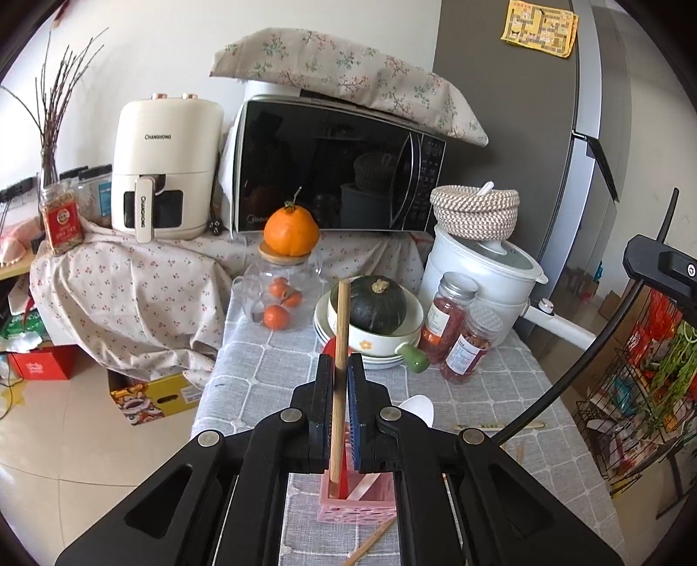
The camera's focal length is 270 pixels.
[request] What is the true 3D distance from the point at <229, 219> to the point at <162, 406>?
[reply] 0.474 m
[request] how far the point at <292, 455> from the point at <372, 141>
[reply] 0.540 m
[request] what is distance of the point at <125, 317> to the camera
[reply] 0.399 m
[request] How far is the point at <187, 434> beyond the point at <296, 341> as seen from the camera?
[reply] 0.087 m
